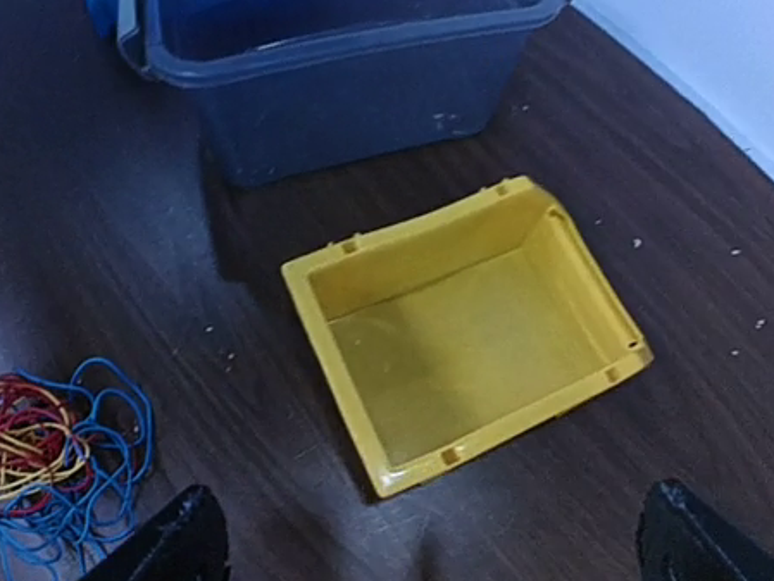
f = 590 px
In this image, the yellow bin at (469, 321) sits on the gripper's right.
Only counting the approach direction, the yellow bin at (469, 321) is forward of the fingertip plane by 23cm.
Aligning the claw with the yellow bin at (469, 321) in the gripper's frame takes 2cm to the right and 12cm down.
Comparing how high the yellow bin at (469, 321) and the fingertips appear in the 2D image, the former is higher.
